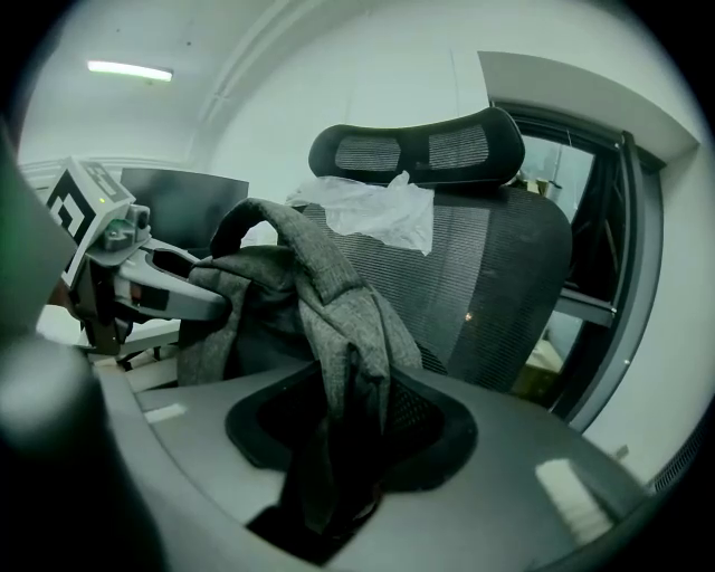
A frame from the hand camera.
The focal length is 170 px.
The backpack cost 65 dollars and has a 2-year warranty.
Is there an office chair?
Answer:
Yes, there is.
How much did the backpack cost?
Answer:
The backpack cost 65 dollars.
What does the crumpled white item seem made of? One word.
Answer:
Plastic
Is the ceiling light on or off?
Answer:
The ceiling light is on.
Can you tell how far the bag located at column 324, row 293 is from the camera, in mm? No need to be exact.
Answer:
94 mm.
